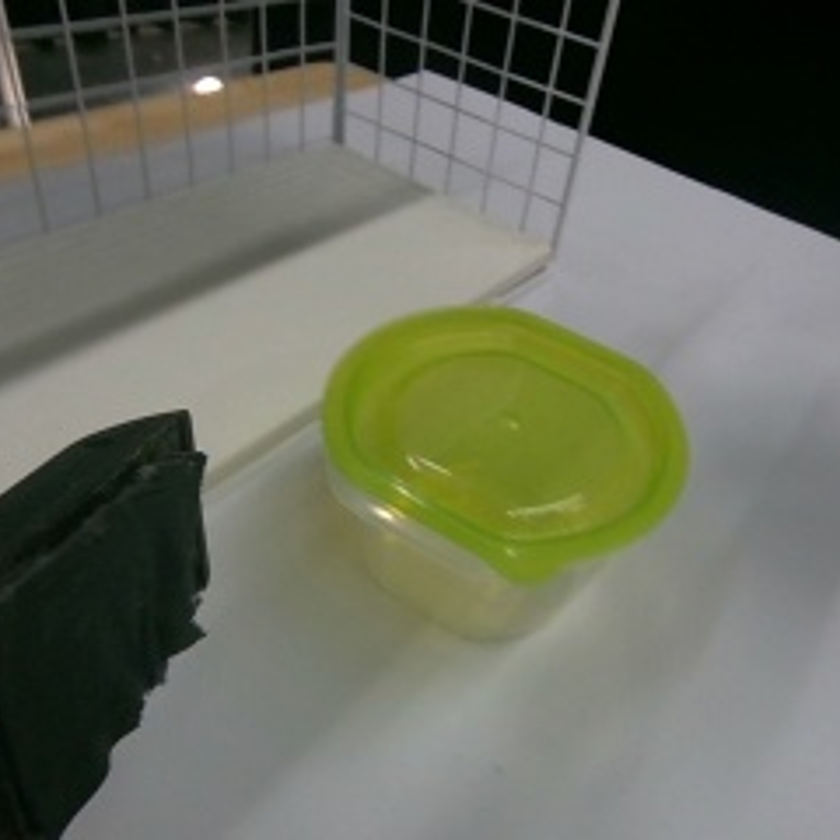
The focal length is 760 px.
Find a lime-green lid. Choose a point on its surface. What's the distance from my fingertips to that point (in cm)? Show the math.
Where the fingertips would meet: at (558, 470), depth ≈ 11.4 cm
Lime-green lid: at (505, 432), depth ≈ 23.5 cm
Ahead = object depth − fingertip depth = 23.5 − 11.4 = 12.1 cm
Right of the fingertips ≈ -0.6 cm
Down from the fingertips ≈ -0.4 cm
Total distance = √(ahead² + right² + down²) = √(12.1² + (-0.6)² + (-0.4)²) = 12.1 cm
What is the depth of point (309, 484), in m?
0.268
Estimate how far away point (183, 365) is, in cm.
28.2
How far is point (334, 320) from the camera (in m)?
0.320
